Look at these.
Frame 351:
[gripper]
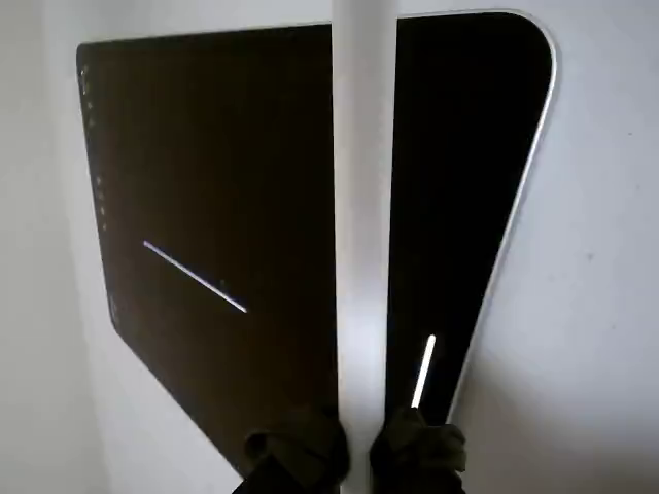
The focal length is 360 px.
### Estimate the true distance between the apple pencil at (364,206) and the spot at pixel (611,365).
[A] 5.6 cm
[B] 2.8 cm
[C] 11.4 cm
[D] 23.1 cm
[A]

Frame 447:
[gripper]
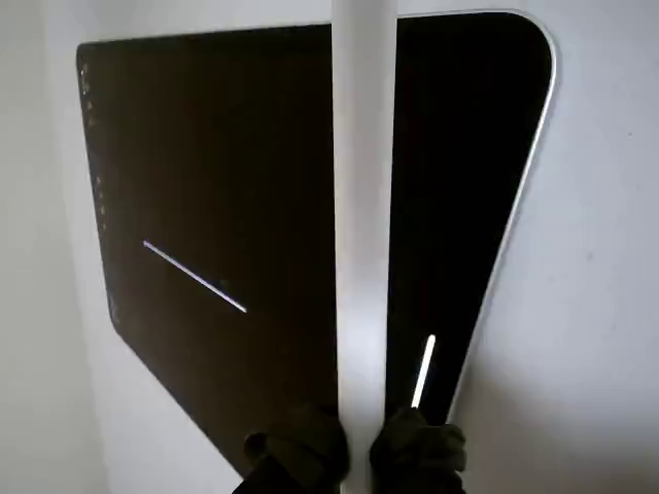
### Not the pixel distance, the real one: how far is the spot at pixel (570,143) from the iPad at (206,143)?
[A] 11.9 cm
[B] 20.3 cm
[A]

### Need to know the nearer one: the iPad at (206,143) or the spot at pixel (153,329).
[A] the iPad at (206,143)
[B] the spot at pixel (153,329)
[A]

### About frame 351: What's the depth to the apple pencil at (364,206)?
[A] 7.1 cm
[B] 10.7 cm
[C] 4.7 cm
[A]

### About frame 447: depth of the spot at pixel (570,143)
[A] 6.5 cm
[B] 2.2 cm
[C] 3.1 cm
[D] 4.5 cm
[A]

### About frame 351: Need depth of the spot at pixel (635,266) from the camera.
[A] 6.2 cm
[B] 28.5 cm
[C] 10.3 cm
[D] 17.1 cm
[A]

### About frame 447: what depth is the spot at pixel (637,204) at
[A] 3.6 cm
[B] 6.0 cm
[B]

